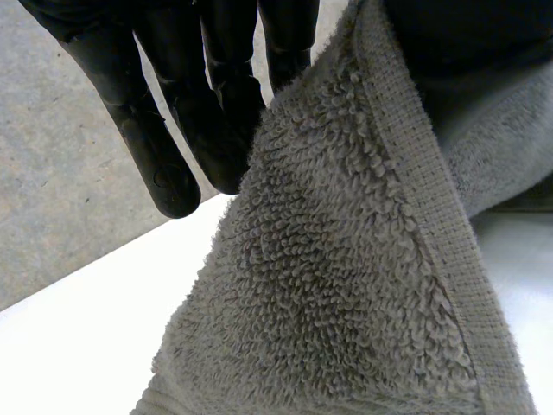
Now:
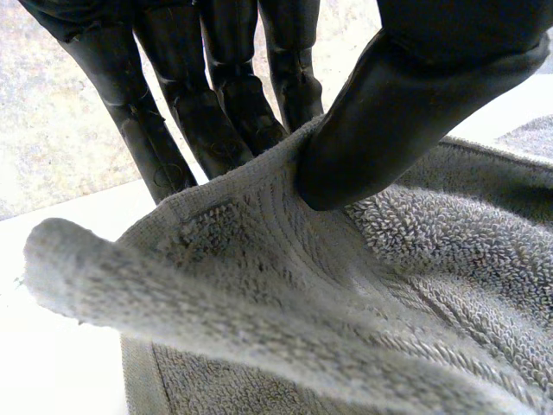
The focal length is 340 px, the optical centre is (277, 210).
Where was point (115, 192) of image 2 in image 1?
[73, 278]
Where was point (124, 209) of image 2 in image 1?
[85, 299]
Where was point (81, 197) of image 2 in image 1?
[39, 291]
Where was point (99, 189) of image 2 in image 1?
[57, 278]
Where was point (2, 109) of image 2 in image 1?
out of view
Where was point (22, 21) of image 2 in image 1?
out of view
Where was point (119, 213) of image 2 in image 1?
[80, 304]
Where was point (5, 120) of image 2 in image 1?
out of view
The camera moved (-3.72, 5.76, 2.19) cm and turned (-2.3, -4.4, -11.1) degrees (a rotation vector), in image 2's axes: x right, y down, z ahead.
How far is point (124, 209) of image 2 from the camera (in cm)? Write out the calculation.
In image 1: (85, 299)
Lens distortion: small
Corrected for the turn = (85, 299) rotated by (2.3, 4.4, 11.1) degrees = (108, 247)
Disparity in y = 247 - 209 = 38 px
Pixels from centre = 247 - 210 = 37 px
Depth = (focal length * move down - pixels from centre * move ahead) / disparity = (340 * 5.76 - 37 * 2.19) / 38 = (1958.4 - 81.03) / 38 = 1877.37 / 38 = 49.4 cm
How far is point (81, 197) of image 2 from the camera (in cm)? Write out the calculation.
In image 1: (39, 291)
Lens distortion: small
Corrected for the turn = (39, 291) rotated by (2.3, 4.4, 11.1) degrees = (68, 231)
Disparity in y = 231 - 197 = 34 px
Pixels from centre = 231 - 210 = 21 px
Depth = (focal length * move down - pixels from centre * move ahead) / disparity = (340 * 5.76 - 21 * 2.19) / 34 = (1958.4 - 45.99) / 34 = 1912.41 / 34 = 56.2 cm
